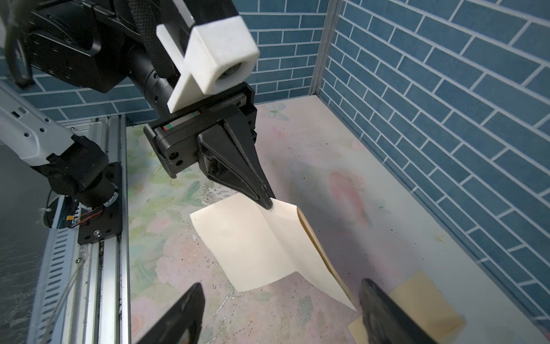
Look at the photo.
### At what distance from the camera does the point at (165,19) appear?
Estimated at 10.0 cm.

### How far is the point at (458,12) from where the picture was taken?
Close to 41.2 cm.

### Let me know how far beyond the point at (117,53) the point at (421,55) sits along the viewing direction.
Something like 30.4 cm.

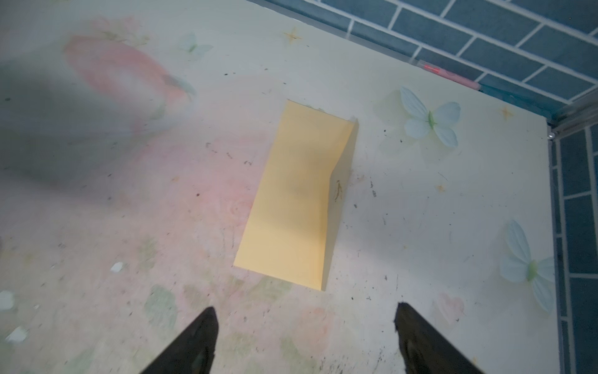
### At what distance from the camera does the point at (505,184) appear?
Estimated at 32.4 cm.

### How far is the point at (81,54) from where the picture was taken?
Close to 28.1 cm.

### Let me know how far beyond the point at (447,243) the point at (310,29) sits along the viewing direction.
Something like 5.8 cm.

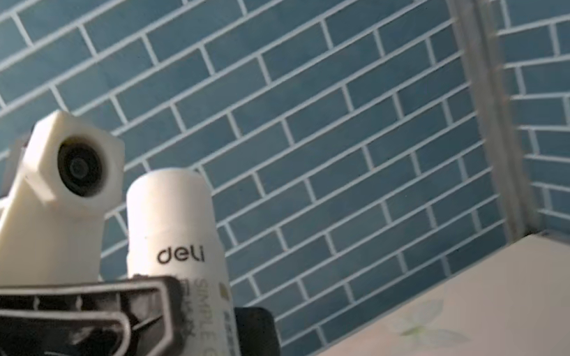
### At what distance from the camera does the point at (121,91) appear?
Estimated at 59.8 cm.

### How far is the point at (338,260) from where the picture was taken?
Close to 71.5 cm.

